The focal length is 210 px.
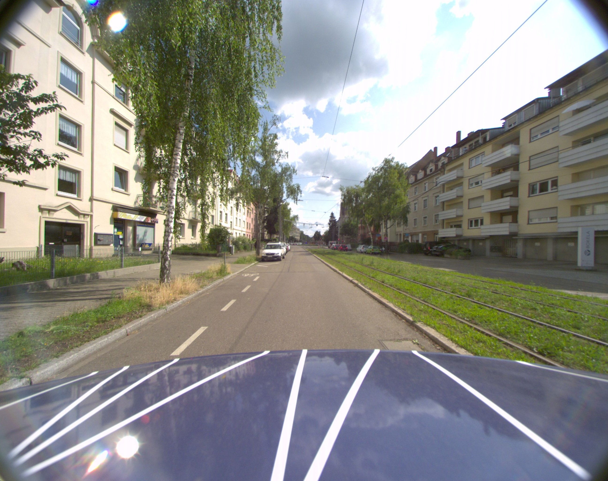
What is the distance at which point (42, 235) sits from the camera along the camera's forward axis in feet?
36.1

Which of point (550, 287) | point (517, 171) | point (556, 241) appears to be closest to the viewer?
point (550, 287)

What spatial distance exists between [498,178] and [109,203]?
37.1m

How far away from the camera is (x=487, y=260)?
22.0 m

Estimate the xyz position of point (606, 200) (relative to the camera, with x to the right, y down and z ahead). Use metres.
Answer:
(23.36, -3.28, 16.56)

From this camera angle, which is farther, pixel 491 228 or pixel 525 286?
pixel 491 228

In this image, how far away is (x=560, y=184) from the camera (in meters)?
19.5

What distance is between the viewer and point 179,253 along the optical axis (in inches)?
765

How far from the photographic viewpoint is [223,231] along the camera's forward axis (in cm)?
2339

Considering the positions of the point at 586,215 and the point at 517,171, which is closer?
the point at 586,215

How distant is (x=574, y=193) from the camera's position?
1764 centimetres

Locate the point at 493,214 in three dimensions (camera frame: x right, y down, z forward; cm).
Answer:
(2324, -351, 2641)

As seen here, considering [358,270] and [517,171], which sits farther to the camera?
[517,171]

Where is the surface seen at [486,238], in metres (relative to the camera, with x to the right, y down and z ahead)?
(22.82, -0.48, 26.91)

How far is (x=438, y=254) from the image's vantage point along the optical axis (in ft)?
89.8

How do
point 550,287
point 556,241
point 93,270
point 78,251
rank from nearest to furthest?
point 93,270, point 550,287, point 78,251, point 556,241

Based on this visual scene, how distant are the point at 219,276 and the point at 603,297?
48.3 feet

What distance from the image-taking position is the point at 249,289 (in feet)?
25.4

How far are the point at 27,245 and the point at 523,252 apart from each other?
3867 cm

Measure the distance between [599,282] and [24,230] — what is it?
2792cm

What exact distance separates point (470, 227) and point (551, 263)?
1173 centimetres

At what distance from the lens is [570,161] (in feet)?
58.9

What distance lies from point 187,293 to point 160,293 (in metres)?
0.96
